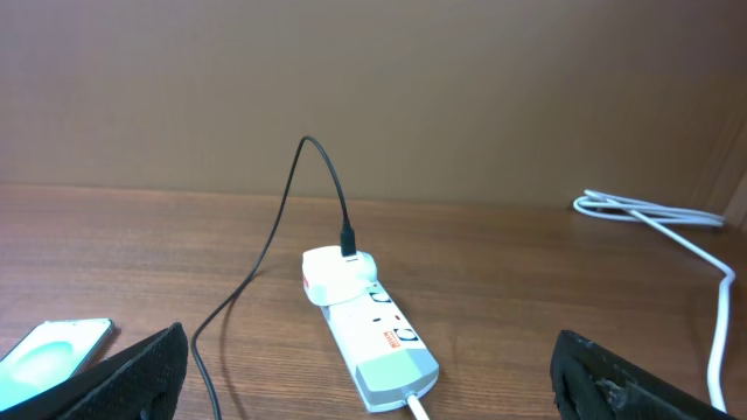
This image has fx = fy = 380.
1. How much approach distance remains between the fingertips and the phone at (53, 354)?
approximately 15.9 centimetres
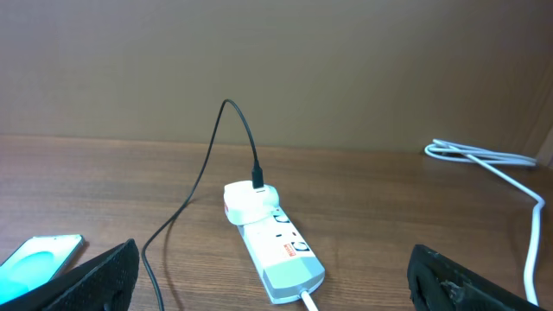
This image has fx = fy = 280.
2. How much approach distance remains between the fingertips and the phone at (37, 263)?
approximately 15.7 centimetres
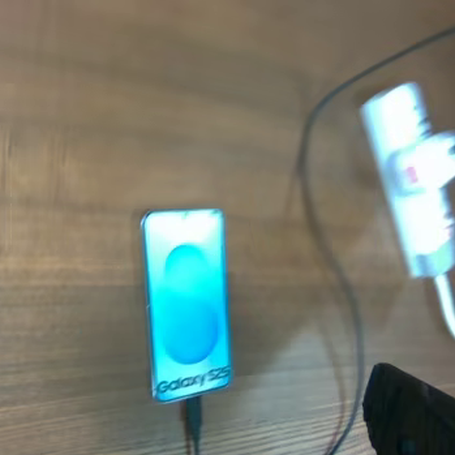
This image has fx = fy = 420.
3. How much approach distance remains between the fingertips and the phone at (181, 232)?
approximately 22.9 centimetres
